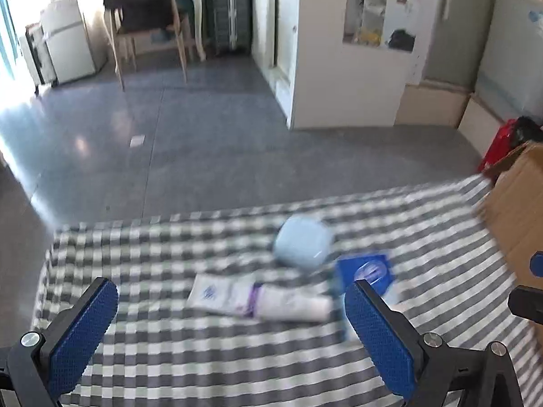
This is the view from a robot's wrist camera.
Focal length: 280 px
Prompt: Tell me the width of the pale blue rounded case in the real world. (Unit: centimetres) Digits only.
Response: 5.0

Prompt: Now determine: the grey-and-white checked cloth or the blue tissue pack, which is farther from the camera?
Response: blue tissue pack

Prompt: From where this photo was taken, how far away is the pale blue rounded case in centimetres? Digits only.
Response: 23.6

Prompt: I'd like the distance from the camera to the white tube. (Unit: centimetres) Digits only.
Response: 21.1

